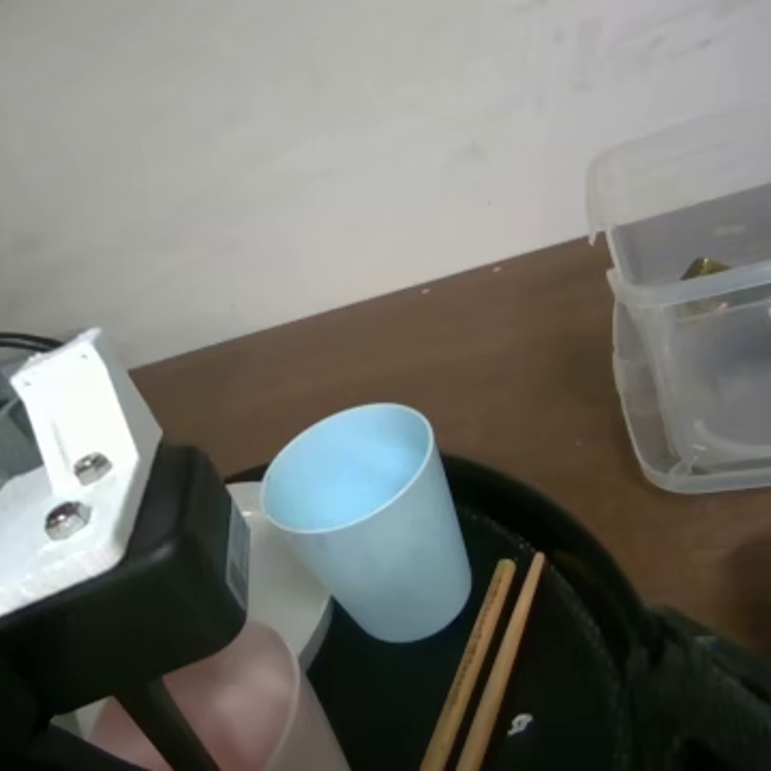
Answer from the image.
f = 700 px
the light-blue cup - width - 66 millimeters
